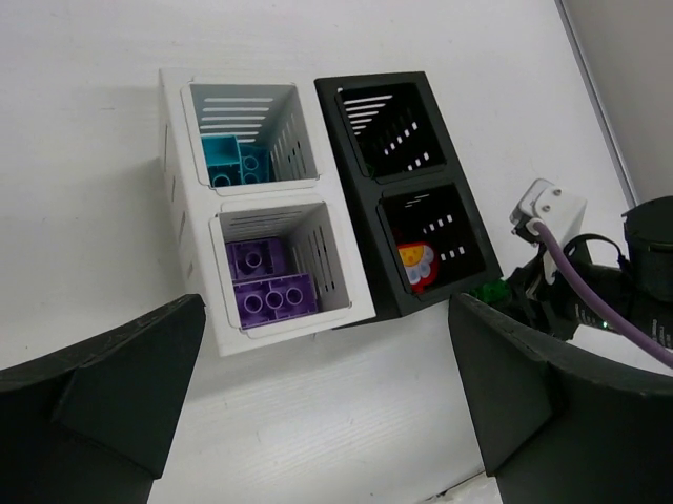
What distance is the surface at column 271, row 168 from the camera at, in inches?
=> Maybe 15 in.
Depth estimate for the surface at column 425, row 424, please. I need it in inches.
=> That's 16 in.
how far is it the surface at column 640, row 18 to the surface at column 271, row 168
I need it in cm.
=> 70 cm
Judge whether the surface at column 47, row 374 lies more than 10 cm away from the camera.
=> no
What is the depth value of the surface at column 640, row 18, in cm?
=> That's 66 cm.
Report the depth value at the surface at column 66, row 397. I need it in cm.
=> That's 8 cm.
